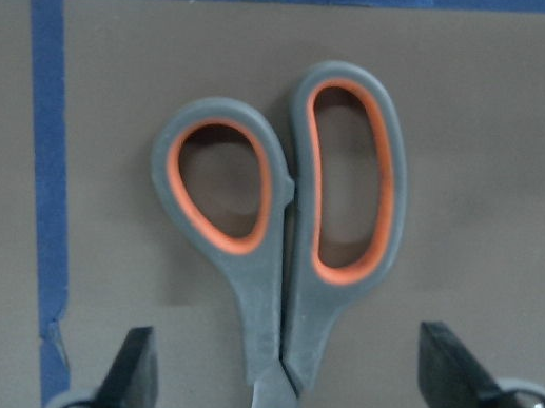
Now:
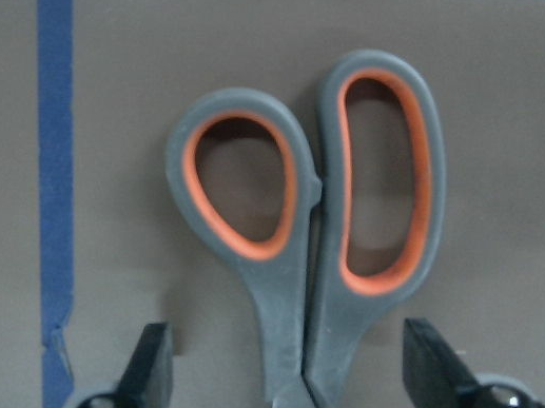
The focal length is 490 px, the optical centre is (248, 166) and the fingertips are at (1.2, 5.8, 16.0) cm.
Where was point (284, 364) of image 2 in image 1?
[263, 350]
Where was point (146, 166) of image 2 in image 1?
[133, 170]
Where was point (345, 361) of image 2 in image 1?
[319, 345]
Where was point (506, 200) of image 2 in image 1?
[463, 196]
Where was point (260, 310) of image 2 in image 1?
[240, 300]
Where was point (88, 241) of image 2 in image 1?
[81, 240]
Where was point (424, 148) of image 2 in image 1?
[386, 150]
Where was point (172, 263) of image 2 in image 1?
[159, 257]
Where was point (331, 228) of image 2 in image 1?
[304, 224]
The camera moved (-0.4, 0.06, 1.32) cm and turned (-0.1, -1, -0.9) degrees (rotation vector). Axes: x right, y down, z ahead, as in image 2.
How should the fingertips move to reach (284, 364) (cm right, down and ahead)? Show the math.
Match in image 1: (263, 350)
Lens distortion: small, but the point shifts too little to triangulate reliably
Depth by eye ~ 14.4 cm
Right of the camera = (x - centre x) * depth / focal length = (284 - 248) * 14.4 / 490 = 1.1 cm
Down from the camera = (y - centre y) * depth / focal length = (364 - 166) * 14.4 / 490 = 5.8 cm
From the fingertips = (right, down, depth) - fingertips = (1.1, 5.8, 14.4) - (1.2, 5.8, 16.0) = (-0.1, 0.0, -1.6) cm
If I closed now, would that point be between the fingertips? yes
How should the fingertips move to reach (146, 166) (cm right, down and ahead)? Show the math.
Match in image 1: (133, 170)
Lens distortion: small
With the camera's turn undone = (133, 170) rotated by (0.1, 1, 0.9) degrees = (142, 167)
Parallax in x = 142 - 146 = -4 px, too small to triangulate
Depth by eye ~ 14.3 cm
Right of the camera = (x - centre x) * depth / focal length = (146 - 248) * 14.3 / 490 = -3.0 cm
Down from the camera = (y - centre y) * depth / focal length = (166 - 166) * 14.3 / 490 = 0.0 cm
From the fingertips = (right, down, depth) - fingertips = (-3.0, 0.0, 14.3) - (1.2, 5.8, 16.0) = (-4.2, -5.8, -1.7) cm
If I closed now, would that point be between the fingertips? no
